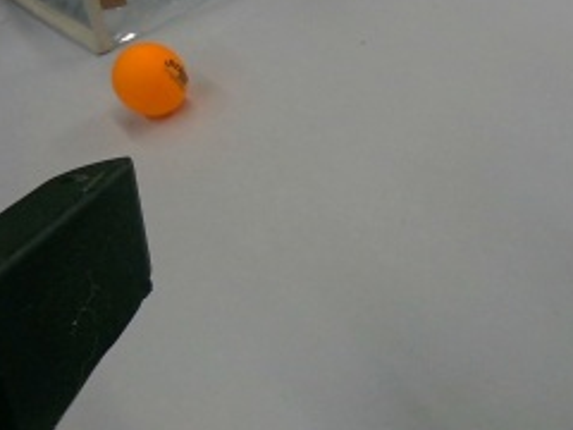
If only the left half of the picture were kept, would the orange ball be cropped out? no
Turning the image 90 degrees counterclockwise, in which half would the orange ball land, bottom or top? bottom
